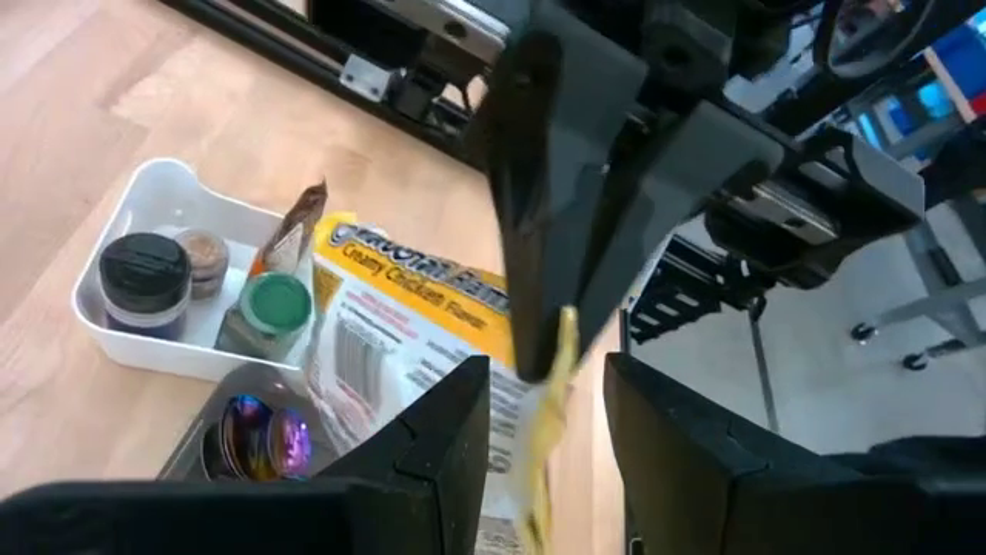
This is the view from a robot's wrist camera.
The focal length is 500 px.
Question: If the image were cropped to keep only x < width / 2, would the green-lidded jar be cut out?
[A] yes
[B] no
Answer: B

Question: The green-lidded jar would fall on which page of a book spread, right or left, if the image is printed as-is?
[A] left
[B] right
Answer: A

Question: Someone ordered these by distance from the lens, farthest first: the green-lidded jar, then the packet at [412, 309]. Is that correct or wrong?
[A] correct
[B] wrong
Answer: A

